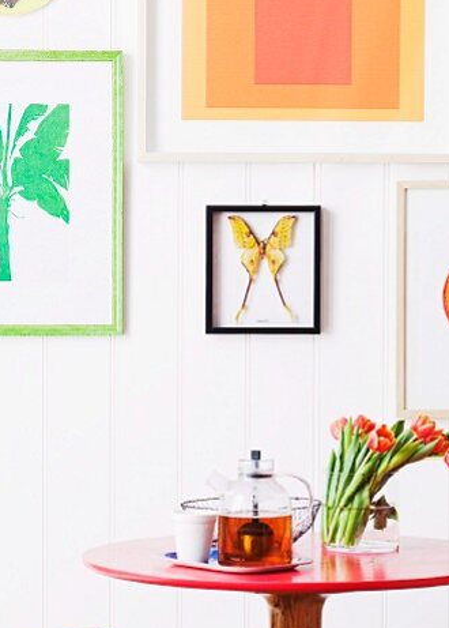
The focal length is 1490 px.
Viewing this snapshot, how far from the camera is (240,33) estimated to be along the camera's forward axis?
3636 mm

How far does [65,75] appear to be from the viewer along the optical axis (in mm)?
3670

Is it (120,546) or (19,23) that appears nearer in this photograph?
(120,546)

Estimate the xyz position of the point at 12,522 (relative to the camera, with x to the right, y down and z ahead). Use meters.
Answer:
(-0.52, 0.51, 3.65)

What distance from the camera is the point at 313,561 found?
2.76m

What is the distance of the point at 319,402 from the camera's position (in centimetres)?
363

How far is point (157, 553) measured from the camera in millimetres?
2889

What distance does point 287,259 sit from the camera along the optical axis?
3.62 meters

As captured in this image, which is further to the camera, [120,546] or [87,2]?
[87,2]

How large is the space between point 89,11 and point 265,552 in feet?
5.26

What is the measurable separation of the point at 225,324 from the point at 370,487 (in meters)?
0.88

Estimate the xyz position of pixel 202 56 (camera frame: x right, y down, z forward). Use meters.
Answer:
(-0.05, -0.62, 3.64)

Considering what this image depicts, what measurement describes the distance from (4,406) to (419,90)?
4.15ft

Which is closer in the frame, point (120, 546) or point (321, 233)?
point (120, 546)

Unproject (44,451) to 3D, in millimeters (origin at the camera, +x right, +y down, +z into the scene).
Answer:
(-439, 336, 3656)

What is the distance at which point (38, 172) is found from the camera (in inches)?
144

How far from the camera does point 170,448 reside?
3.64 meters

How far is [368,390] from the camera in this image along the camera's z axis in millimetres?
3616

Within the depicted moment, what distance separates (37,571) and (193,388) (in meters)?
0.59

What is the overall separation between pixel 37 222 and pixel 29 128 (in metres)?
0.23

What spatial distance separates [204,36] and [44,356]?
0.86m
